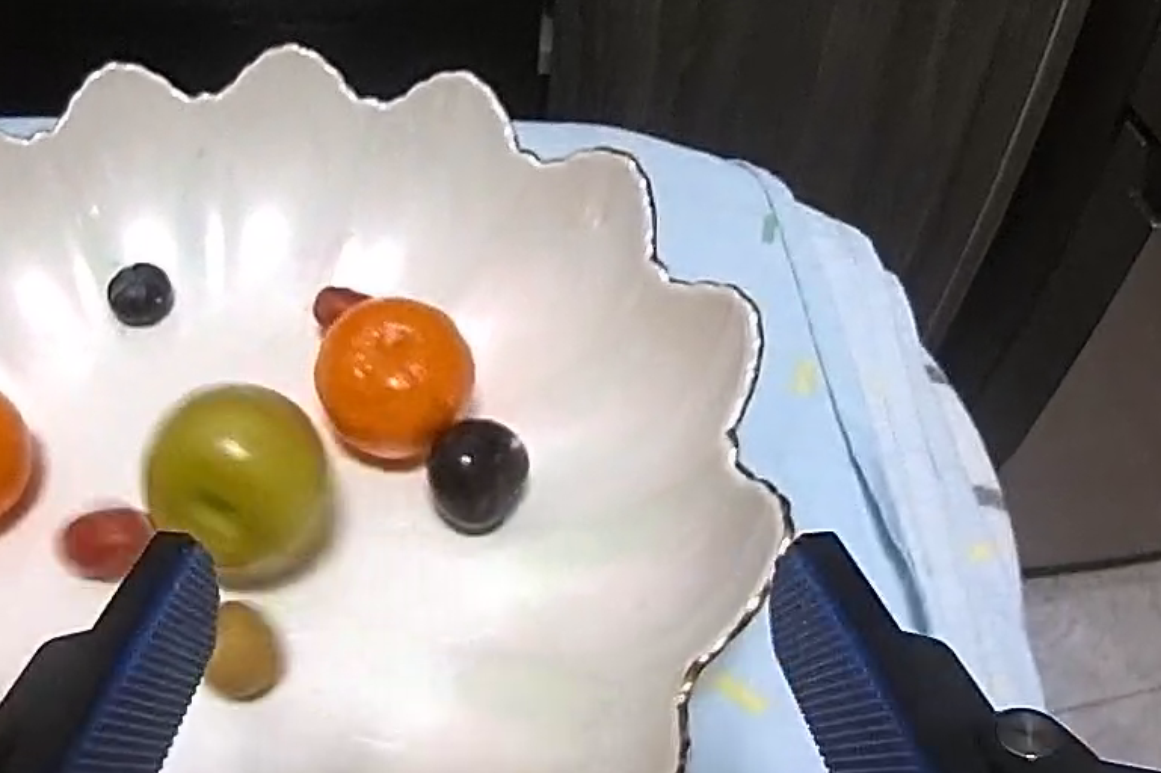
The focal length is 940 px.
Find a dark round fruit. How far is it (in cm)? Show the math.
Position in the image: (476, 464)
Endpoints: (438, 512), (514, 436)
Apparent size = √((514 − 438)² + (512 − 436)²) = 107 px
True size ≈ 2.8 cm
Depth = focal length × true size ÷ apparent size = 940 × 2.8 ÷ 107 = 24.6 cm
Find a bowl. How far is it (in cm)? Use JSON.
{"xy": [476, 723], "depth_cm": 19.9}
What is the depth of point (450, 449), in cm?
23.7
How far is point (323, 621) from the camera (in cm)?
22.5
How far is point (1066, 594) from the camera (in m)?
0.740
